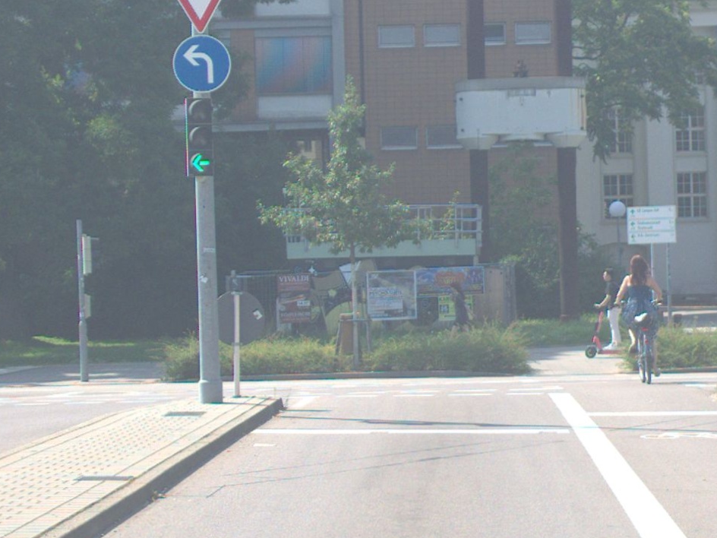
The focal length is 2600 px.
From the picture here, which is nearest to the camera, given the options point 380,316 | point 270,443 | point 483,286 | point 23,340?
point 270,443

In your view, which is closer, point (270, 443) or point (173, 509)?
point (173, 509)

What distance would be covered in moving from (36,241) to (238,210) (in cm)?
631

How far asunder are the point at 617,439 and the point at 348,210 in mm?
33457

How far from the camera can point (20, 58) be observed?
6474 centimetres

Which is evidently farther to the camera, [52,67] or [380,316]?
[52,67]

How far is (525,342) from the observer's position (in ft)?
177

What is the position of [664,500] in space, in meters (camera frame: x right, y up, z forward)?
(2.00, -1.50, 16.93)

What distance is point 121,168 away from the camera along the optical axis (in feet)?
217

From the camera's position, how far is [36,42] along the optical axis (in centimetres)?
6468

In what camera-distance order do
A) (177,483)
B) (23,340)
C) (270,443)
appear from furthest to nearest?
(23,340)
(270,443)
(177,483)

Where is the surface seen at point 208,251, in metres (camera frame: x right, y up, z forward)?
(-4.18, 0.49, 72.80)

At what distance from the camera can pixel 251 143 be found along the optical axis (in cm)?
7542

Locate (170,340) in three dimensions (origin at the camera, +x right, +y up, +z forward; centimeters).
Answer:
(-462, -173, 6413)

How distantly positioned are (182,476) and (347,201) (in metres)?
38.1

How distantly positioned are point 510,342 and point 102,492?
37943 millimetres

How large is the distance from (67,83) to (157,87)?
2.28 meters

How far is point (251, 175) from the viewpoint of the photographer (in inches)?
2896

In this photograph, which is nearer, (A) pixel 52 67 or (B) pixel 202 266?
(A) pixel 52 67

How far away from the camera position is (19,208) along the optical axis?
7055cm

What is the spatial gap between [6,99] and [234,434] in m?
46.3

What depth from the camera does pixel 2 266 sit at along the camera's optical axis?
65.5m

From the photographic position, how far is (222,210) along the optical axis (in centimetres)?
6768
